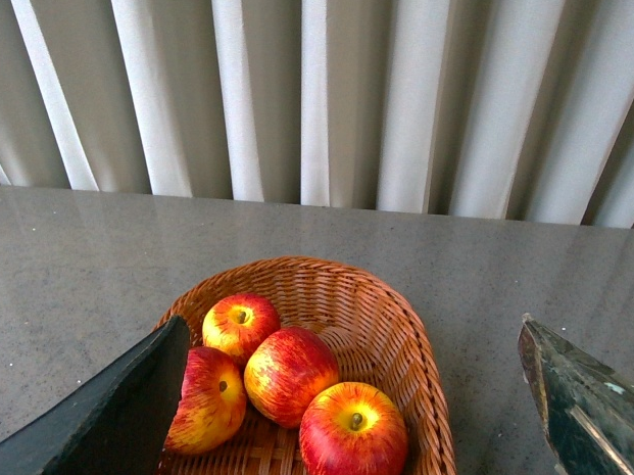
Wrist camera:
Q1. Not the pixel distance, the real one: how far is the point at 504,293 from the point at 13,371?
[1] 151.1 centimeters
[2] 55.2 centimeters
[3] 91.4 centimeters
A1. 2

Q2. Tell me the distance between the camera and the point at 504,293.
[1] 183.8 centimeters
[2] 120.0 centimeters
[3] 78.4 centimeters
[4] 51.2 centimeters
A2. 4

Q3. Would you say the point at 283,234 is behind the point at 259,414, depth-wise, from the camera's view?
[1] No
[2] Yes
A3. 2

Q4. How far is the point at 13,371 from where the picture was taken?
[1] 39.3 centimeters
[2] 4.8 centimeters
[3] 9.7 centimeters
[4] 19.6 centimeters
A4. 1

Q5. Compute the depth of the point at 51,237 in camera coordinates.
[1] 29.2 centimeters
[2] 61.6 centimeters
A5. 2

